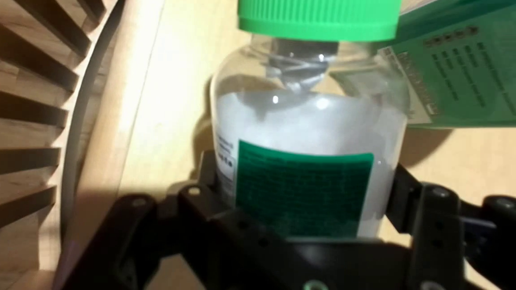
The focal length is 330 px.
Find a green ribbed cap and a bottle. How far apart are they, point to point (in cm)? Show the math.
Green ribbed cap: at (306, 10), depth ≈ 9.9 cm
Bottle: at (310, 95), depth ≈ 11.0 cm
Offset in the image plane ≈ 2.5 cm
Depth offset = 11.0 − 9.9 = 1.1 cm
Straight-line distance = √(offset in the image plane² + depth offset²) = √(2.5² + 1.1²) = 2.7 cm
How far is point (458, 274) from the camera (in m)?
0.073
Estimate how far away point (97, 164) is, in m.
0.224
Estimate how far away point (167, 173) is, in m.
0.236
